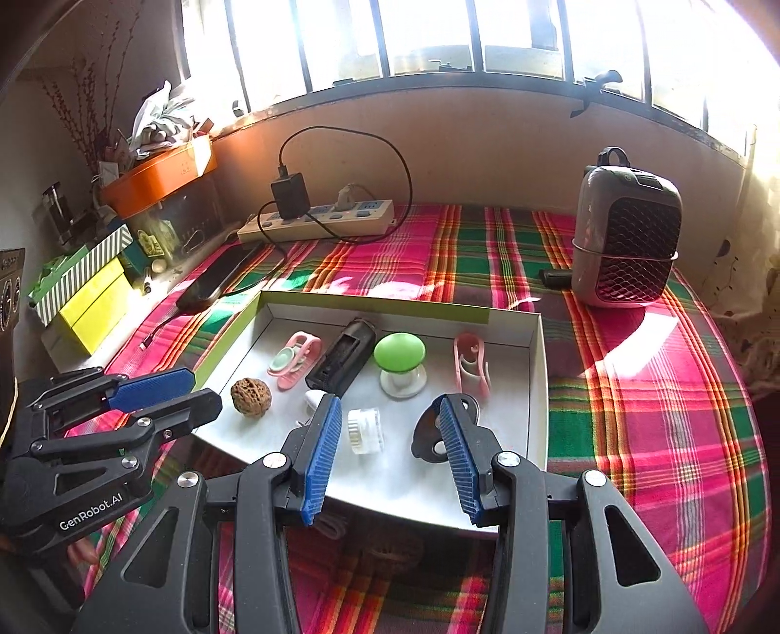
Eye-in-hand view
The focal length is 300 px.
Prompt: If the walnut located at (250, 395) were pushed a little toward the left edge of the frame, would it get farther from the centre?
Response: Yes.

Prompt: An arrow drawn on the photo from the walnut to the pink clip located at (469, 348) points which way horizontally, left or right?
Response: Right.

